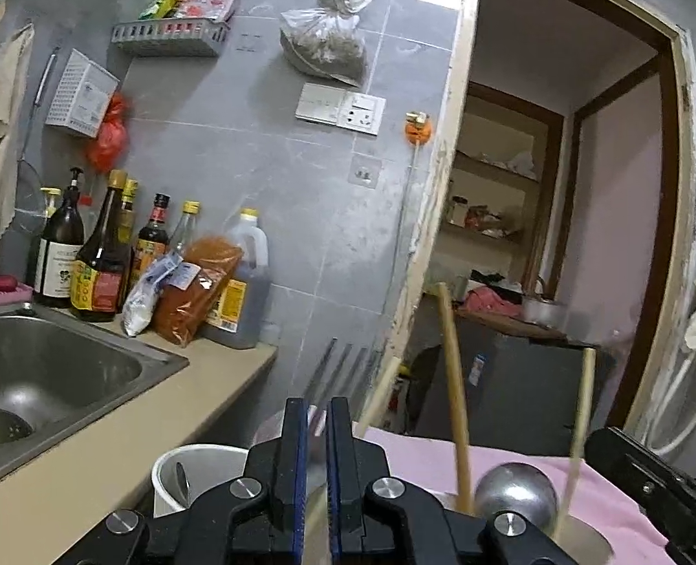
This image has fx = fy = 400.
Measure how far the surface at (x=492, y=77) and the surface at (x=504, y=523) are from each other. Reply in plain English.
It's about 93.1 inches.

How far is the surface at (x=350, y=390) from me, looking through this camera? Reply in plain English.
Close to 31.0 inches.

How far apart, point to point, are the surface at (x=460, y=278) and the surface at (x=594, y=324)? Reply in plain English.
I'd say 31.4 inches.

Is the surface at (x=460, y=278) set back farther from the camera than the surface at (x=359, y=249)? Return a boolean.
true

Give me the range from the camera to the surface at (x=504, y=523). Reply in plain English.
Estimated at 2.5 inches.

